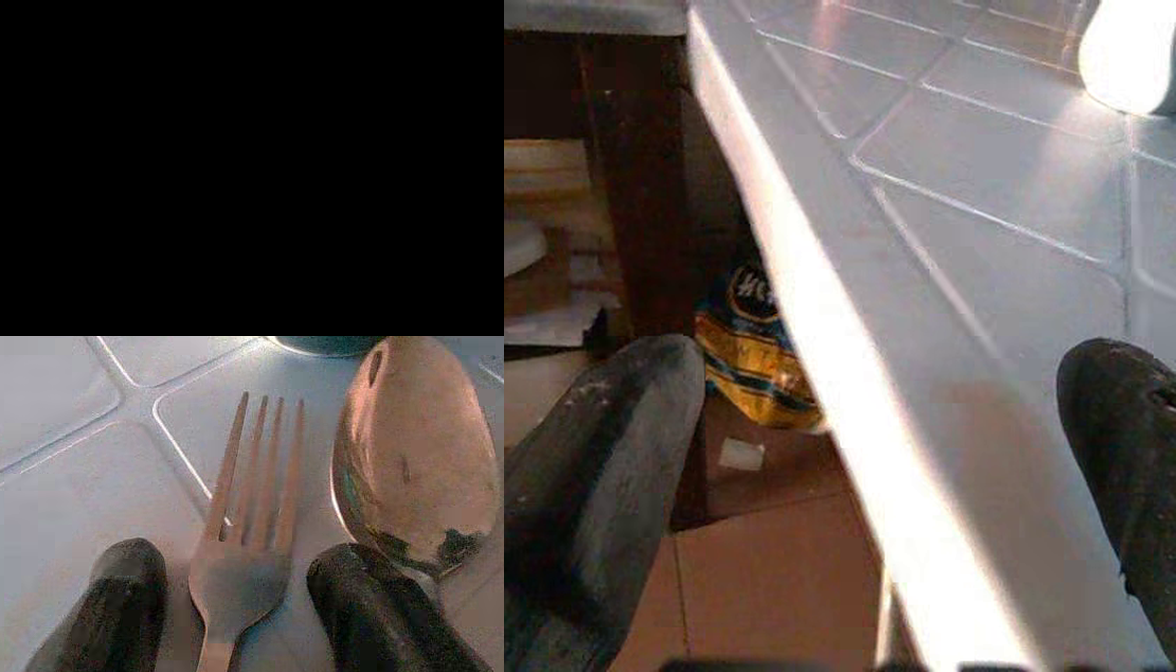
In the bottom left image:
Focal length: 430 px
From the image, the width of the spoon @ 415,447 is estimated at 45 mm.
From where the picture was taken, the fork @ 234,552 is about 103 mm away.
